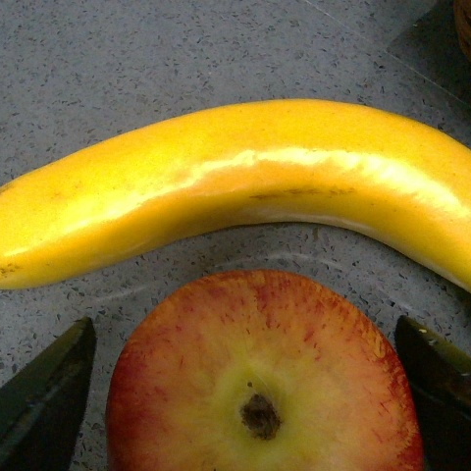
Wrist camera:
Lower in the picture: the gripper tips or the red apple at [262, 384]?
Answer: The red apple at [262, 384] is lower in the picture.
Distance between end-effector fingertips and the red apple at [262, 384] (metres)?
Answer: About 0.03 meters straight-line.
